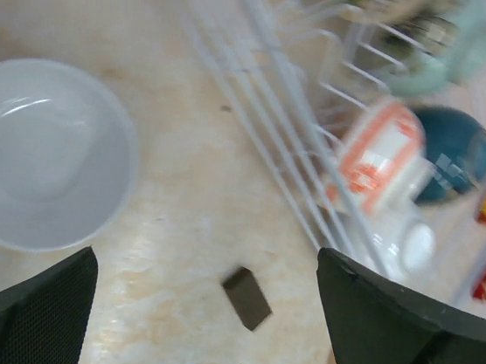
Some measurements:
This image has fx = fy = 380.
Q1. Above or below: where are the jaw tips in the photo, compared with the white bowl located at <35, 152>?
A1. The jaw tips appear below the white bowl located at <35, 152> in the photo.

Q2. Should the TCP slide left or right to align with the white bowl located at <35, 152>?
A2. Left.

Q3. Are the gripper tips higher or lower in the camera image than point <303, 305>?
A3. In the camera image, the gripper tips appear higher than point <303, 305>.

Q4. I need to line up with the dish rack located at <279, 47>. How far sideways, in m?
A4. That's 0.067 m right.

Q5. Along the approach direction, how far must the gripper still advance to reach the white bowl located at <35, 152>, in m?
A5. 0.116 m in the pointing direction.

